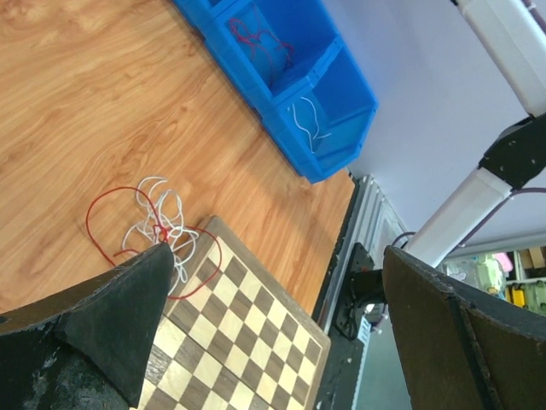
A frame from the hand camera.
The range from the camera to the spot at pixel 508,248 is 34.2 inches.
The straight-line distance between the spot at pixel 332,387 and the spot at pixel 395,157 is 20.4 inches.
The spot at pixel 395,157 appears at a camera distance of 33.5 inches.
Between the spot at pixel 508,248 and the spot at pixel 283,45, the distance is 27.6 inches.
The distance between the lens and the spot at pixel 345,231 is 30.2 inches.
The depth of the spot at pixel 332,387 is 23.1 inches.
